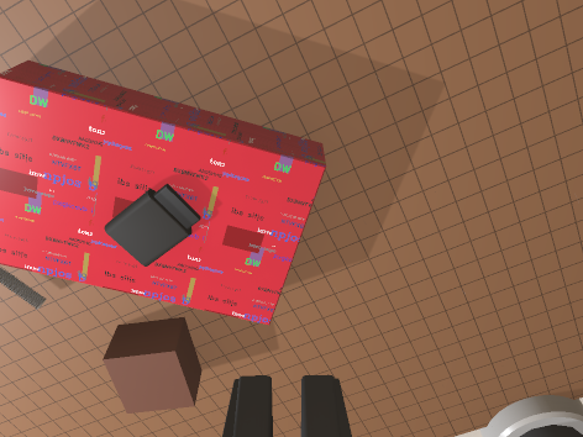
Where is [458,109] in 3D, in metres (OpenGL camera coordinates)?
(0.100, 0.065, -0.306)

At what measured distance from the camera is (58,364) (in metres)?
0.40

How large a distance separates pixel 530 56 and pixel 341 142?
117mm

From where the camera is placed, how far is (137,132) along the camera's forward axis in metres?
0.27

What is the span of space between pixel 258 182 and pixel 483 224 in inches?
6.32

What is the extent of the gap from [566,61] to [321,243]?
18.3 centimetres

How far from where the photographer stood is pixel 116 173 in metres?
0.28

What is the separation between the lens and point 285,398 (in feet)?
1.39

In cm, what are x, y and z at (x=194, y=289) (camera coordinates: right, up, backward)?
(-6.2, -4.5, -32.3)

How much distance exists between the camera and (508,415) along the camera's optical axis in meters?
0.42

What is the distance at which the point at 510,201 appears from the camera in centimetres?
33.6

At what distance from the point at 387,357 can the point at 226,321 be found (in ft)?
0.43

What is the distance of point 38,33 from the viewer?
0.933 feet

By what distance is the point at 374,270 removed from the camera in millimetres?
362
